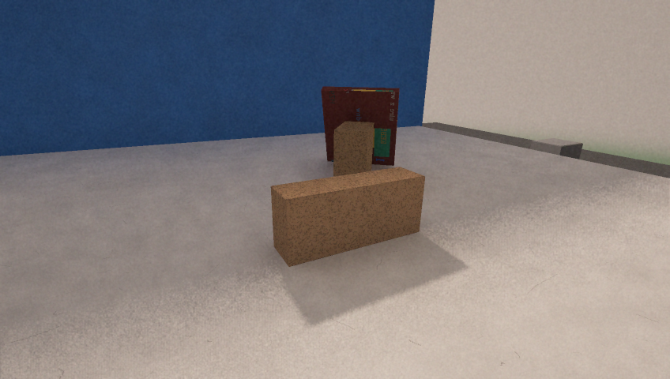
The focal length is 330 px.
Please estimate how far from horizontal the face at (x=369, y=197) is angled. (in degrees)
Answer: about 90°
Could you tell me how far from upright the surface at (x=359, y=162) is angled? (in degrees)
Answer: about 0°
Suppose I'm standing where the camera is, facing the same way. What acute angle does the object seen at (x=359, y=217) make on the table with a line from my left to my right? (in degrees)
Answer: about 29°
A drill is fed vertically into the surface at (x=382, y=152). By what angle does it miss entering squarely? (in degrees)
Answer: about 69°
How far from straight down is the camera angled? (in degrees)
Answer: about 71°
